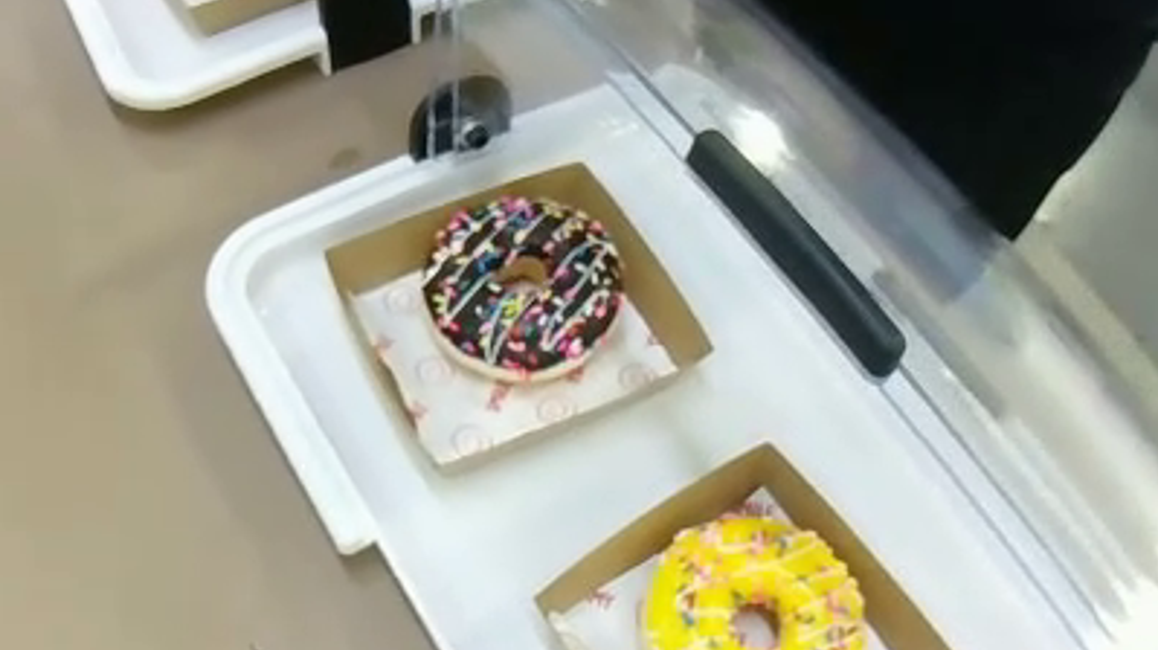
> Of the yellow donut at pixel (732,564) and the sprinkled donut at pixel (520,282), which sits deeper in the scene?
The sprinkled donut is further away.
